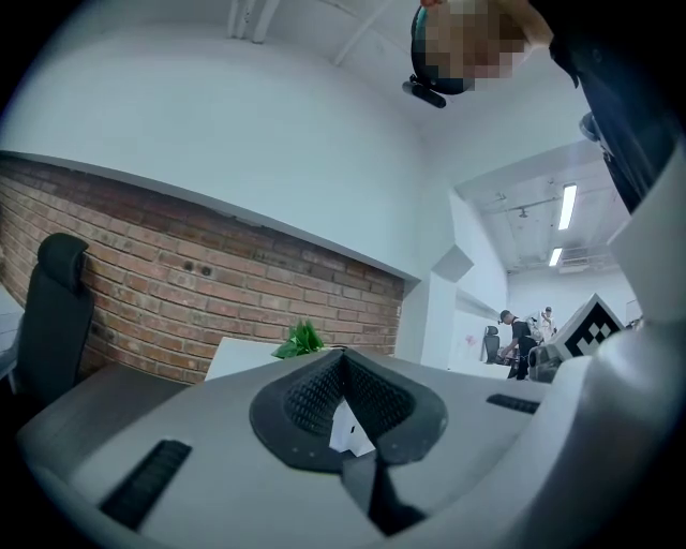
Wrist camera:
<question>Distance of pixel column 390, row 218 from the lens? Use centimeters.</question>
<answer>84.7 centimeters.</answer>
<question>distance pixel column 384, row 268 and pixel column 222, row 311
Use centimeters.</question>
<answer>76.0 centimeters.</answer>
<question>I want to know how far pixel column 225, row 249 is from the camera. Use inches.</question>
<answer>21.1 inches.</answer>
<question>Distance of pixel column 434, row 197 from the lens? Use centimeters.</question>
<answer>98.9 centimeters.</answer>
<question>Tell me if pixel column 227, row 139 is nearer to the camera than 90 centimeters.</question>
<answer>Yes.</answer>
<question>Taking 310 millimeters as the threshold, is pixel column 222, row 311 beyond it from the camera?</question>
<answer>Yes.</answer>
